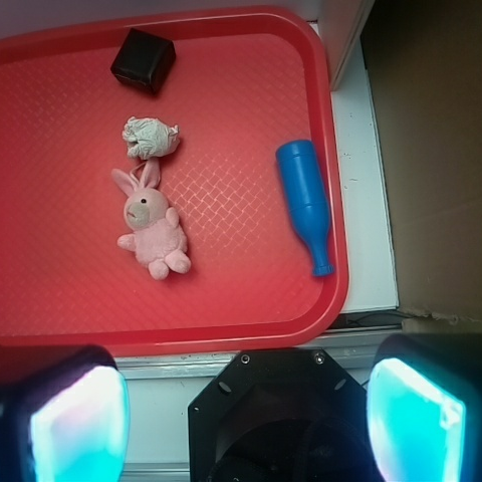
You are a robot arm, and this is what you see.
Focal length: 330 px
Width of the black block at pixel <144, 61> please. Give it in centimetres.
Just about 4.6 cm.

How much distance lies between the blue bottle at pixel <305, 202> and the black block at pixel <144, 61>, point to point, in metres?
Best guess: 0.185 m.

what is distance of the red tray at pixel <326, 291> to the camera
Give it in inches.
I'd estimate 10.6 in.

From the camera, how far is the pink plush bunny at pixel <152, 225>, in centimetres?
That's 25.4 cm.

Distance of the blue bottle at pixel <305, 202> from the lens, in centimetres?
Roughly 25.7 cm.

